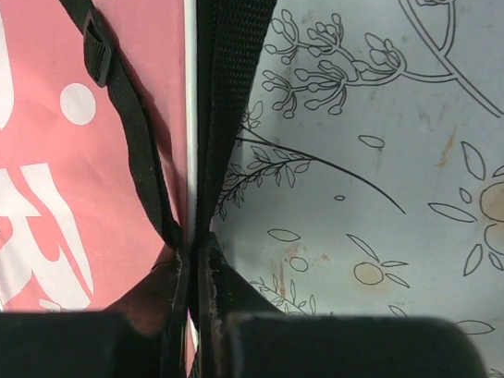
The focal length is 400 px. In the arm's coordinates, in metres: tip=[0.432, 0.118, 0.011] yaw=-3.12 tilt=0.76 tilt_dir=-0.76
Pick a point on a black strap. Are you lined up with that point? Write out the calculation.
Black strap: pixel (137, 127)
Going straight down, the gripper lands at: (205, 232)
Gap right in the picture ≈ -0.022 m
Gap up in the picture ≈ 0.040 m
Picture right, in the arm's axes = (cos(yaw), sin(yaw)) = (cos(-3.12), sin(-3.12)) = (-1.000, -0.022)
Picture up, in the arm's axes = (-sin(yaw), cos(yaw)) = (0.022, -1.000)
Move = gap right * picture right + gap up * picture up = -0.022 * (-1.000, -0.022) + 0.040 * (0.022, -1.000) = (0.023, -0.040) m
Goal = tip + move = (0.432, 0.118) + (0.023, -0.040) = (0.455, 0.078) m
Length of the move = sqrt(0.023^2 + (-0.040)^2) = 0.046 m
Lined up (within 0.02 m)? 0.046 >= 0.02, so no
